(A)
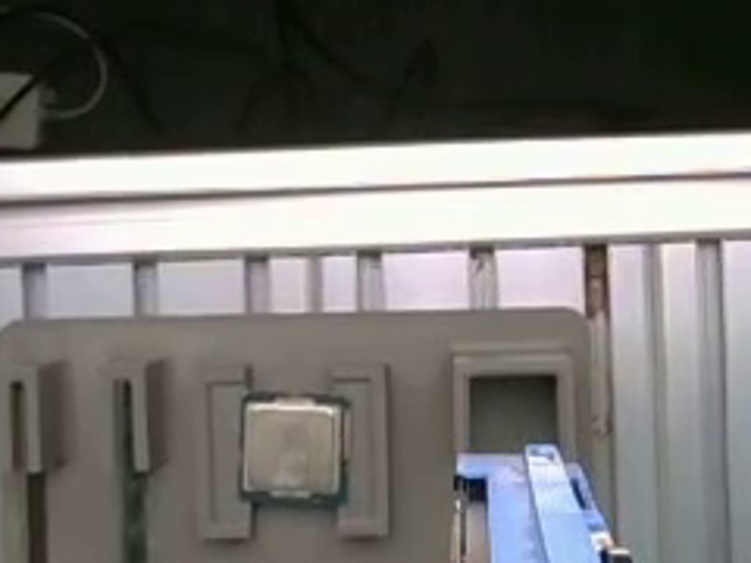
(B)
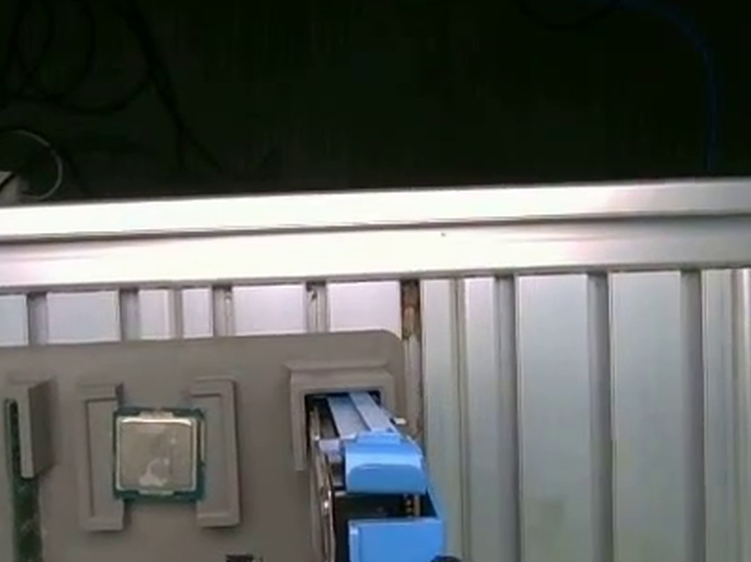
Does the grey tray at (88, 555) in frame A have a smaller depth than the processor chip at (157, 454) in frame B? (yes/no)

no

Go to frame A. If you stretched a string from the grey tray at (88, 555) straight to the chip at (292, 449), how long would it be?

around 83 mm

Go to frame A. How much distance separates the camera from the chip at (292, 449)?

around 418 mm

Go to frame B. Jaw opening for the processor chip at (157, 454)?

around 35 mm

